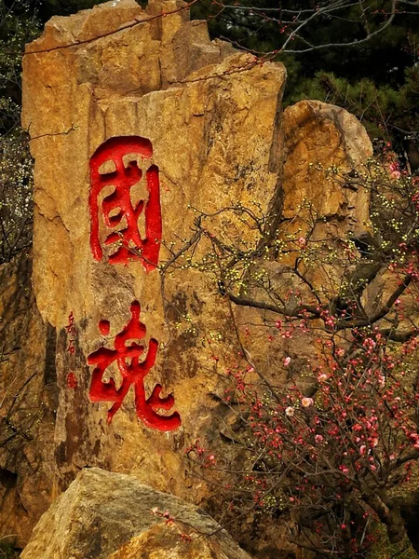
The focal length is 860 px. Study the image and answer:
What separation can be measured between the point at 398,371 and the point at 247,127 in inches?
72.6

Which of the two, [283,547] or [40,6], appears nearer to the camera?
[283,547]

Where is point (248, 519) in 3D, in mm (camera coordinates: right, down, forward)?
(242, 1500, 5363)

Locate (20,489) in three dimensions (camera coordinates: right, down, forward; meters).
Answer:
(-1.49, 1.66, 6.76)

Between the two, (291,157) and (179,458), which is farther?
(291,157)

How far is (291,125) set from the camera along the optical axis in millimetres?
6465

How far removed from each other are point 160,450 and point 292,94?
22.5ft

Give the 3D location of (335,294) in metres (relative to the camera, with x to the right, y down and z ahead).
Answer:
(0.81, 0.10, 5.54)

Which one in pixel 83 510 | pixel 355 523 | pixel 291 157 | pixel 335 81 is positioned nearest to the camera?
pixel 83 510

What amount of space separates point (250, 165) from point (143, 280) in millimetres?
1053

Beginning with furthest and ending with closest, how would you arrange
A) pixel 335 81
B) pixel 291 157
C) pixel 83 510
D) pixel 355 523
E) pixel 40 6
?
1. pixel 40 6
2. pixel 335 81
3. pixel 291 157
4. pixel 355 523
5. pixel 83 510

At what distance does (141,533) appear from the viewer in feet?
13.7

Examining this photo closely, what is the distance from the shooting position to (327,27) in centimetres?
1194

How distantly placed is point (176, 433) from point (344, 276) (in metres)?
1.48

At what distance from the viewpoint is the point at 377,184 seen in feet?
20.1

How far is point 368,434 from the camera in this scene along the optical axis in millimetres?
4395

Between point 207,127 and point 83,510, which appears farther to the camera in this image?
point 207,127

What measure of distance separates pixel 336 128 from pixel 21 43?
6.80 m

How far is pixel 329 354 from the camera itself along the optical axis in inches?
214

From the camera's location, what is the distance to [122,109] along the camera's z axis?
5.96 meters

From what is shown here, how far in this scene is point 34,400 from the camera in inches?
278

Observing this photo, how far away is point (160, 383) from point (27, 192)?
4.39m

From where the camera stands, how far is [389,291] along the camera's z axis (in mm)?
8766
